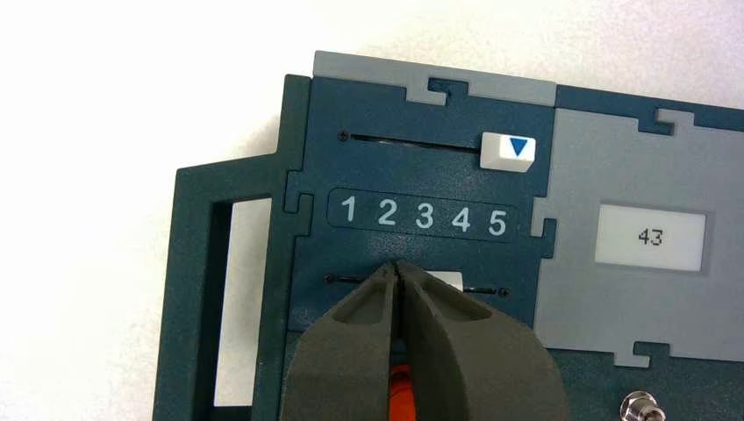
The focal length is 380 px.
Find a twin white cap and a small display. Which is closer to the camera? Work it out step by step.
Twin white cap: at (507, 152), depth ≈ 13.7 cm
Small display: at (651, 238), depth ≈ 16.0 cm
Compare the depths: 13.7 < 16.0
Closer: twin white cap
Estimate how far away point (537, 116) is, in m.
0.153
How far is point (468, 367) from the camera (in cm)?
7.1
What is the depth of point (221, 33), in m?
0.226
